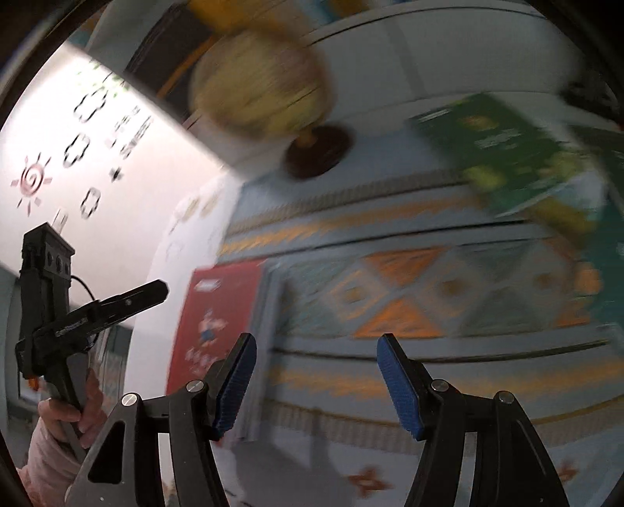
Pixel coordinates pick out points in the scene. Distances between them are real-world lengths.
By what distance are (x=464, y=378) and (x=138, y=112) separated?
87.66 inches

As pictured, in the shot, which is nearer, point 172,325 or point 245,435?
point 245,435

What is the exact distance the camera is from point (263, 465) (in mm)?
226

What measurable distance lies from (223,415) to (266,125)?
326mm

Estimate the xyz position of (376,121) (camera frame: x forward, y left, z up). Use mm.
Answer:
(351, -110, 272)

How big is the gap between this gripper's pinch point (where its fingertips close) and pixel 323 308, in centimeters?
13.9

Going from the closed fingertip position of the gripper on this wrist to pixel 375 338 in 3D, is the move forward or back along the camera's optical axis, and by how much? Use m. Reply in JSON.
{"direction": "forward", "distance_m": 0.095}

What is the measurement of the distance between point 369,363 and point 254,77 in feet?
1.140

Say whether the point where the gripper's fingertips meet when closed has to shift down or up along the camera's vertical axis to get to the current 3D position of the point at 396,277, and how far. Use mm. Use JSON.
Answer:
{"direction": "up", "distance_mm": 34}

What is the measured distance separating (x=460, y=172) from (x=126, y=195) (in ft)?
5.738

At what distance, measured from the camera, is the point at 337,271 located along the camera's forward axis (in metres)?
0.276

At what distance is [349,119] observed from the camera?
0.395 m

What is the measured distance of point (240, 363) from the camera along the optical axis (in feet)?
0.309

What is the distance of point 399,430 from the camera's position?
178mm

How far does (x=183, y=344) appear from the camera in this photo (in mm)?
316

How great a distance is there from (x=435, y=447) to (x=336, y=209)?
30.2 centimetres

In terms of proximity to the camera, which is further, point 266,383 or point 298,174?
point 298,174

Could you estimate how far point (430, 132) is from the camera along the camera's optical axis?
269 millimetres

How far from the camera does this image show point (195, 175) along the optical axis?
1648 mm

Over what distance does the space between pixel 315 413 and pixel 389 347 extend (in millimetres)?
174

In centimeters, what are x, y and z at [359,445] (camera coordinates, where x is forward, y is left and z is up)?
(18.9, -4.4, -16.6)

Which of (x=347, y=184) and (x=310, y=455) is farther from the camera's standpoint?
(x=347, y=184)

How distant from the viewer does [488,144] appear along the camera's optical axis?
0.696ft

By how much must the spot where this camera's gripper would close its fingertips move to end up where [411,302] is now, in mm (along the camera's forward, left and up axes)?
(90, -93, 10)

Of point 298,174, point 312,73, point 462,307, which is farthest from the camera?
point 298,174

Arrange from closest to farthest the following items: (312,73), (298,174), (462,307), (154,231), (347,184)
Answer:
1. (462,307)
2. (312,73)
3. (347,184)
4. (298,174)
5. (154,231)

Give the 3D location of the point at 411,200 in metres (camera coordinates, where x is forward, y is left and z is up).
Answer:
(0.260, -0.116, 0.090)
